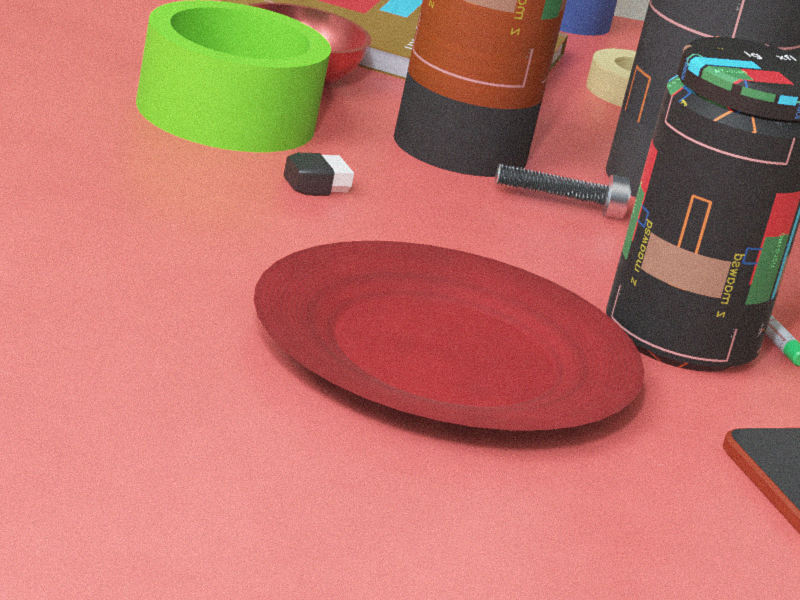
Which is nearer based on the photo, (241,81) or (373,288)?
(373,288)

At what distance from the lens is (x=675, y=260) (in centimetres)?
94.4

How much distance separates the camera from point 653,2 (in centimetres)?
113.3

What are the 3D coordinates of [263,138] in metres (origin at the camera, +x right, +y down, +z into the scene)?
(-0.072, -0.085, 1.099)

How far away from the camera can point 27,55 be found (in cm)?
116.1

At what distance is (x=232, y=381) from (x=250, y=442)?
49 millimetres

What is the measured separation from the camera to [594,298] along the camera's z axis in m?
1.019

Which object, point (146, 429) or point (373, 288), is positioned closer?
point (146, 429)

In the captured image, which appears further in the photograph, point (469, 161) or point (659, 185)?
point (469, 161)

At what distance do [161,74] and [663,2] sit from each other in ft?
0.887

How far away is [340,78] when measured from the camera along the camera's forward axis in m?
1.204

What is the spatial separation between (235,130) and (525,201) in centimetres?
15.9

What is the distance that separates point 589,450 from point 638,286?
113 mm

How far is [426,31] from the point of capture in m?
1.120

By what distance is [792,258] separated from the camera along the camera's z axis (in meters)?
1.120

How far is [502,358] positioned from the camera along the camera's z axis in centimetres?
93.0

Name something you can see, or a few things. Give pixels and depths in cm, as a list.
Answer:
- bolt (571, 188): 111.0 cm

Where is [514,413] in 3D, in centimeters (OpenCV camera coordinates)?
(4.8, 4.7, 86.9)
